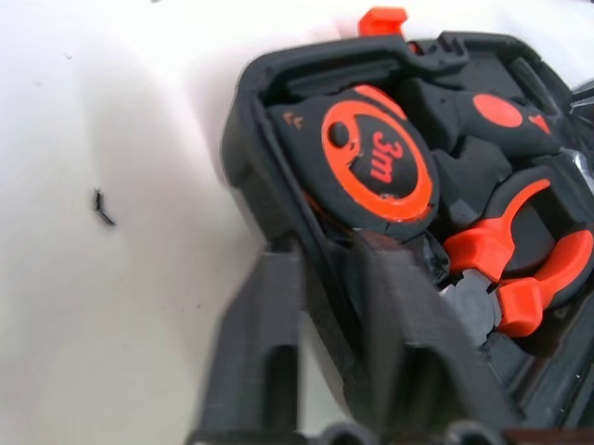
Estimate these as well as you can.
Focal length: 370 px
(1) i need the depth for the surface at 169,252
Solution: 0.100 meters, roughly.
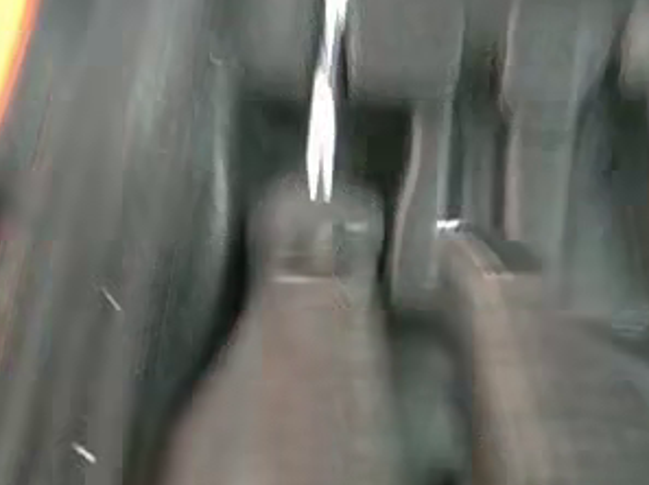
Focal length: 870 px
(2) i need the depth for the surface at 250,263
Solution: 0.117 meters, roughly.
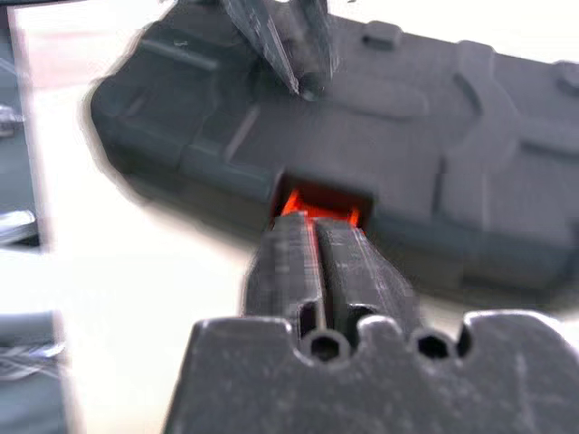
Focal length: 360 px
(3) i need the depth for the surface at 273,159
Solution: 0.146 meters, roughly.
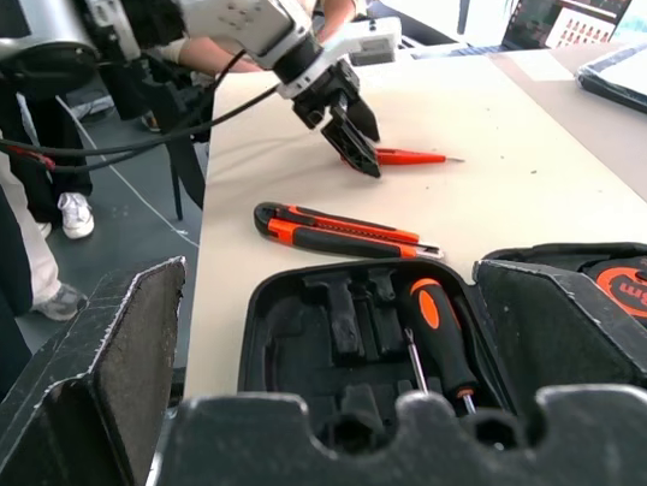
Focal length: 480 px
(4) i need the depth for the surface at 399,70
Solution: 0.671 meters, roughly.
